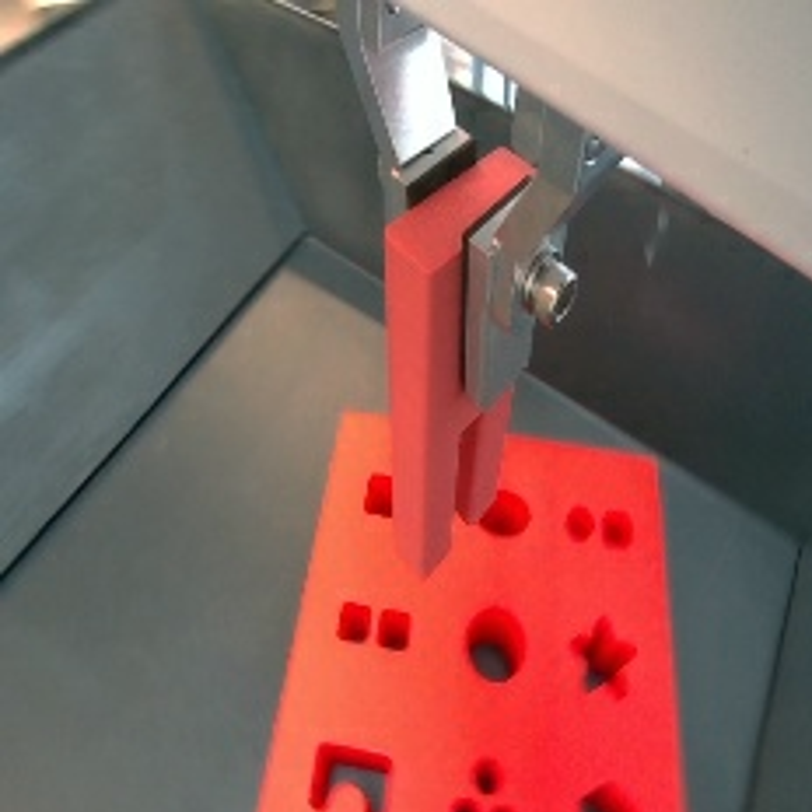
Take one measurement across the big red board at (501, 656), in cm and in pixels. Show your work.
Real span ≈ 23.0 cm
Endpoints: (292, 656), (670, 656)
Span in the image = 670 − 292 = 378 px
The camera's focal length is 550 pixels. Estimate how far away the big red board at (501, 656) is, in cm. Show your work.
Distance = focal length × real span ÷ span in the image = 550 × 23.0 ÷ 378 = 33.5 cm
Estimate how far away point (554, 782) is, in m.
0.303
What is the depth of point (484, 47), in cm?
8.4
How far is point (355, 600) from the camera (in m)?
0.343
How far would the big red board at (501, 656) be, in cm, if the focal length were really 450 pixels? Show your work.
Distance = focal length × real span ÷ span in the image = 450 × 23.0 ÷ 378 = 27.4 cm
